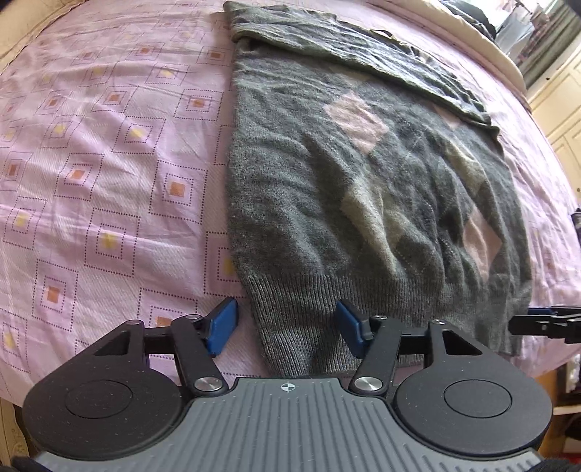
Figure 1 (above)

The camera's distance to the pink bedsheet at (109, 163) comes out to 15.6 cm.
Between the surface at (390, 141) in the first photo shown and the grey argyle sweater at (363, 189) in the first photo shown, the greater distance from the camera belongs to the surface at (390, 141) in the first photo shown.
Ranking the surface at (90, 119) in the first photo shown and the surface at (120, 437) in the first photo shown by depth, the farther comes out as the surface at (90, 119) in the first photo shown.
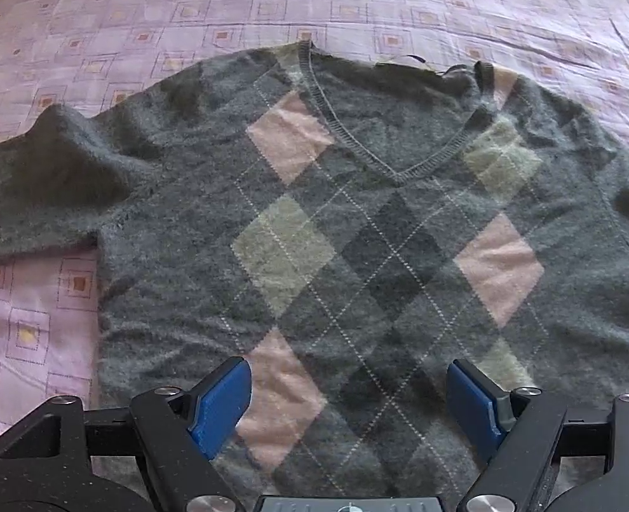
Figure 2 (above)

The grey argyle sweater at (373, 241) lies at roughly 32.2 cm from the camera.
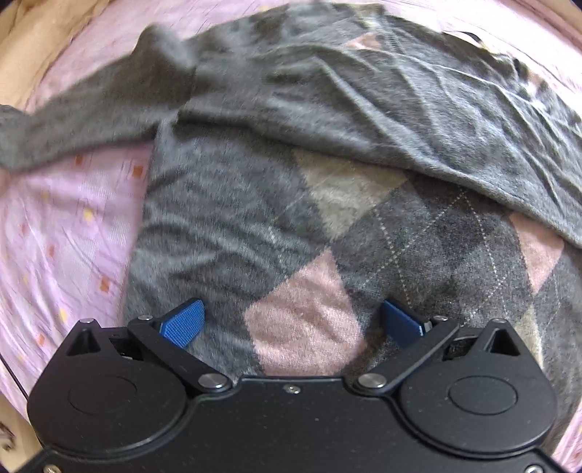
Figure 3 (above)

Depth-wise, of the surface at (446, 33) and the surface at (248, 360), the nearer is the surface at (248, 360).
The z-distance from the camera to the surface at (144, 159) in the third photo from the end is 16.3 cm.
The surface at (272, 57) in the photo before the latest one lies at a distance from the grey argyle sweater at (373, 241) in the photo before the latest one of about 19.5 cm.
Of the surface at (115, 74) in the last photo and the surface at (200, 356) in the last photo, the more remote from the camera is the surface at (115, 74) in the last photo.
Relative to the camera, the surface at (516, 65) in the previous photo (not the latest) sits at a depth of 41.2 cm.
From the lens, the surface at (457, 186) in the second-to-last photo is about 34.3 cm away.
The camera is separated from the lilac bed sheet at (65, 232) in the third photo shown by 17.0 cm.
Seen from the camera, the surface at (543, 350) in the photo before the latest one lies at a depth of 29.2 cm.
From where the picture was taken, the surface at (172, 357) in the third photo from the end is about 12.5 cm away.
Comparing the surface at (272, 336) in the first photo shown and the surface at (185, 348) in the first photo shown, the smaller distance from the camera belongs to the surface at (185, 348) in the first photo shown.
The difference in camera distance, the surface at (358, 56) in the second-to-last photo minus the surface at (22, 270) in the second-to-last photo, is 9.0 cm.
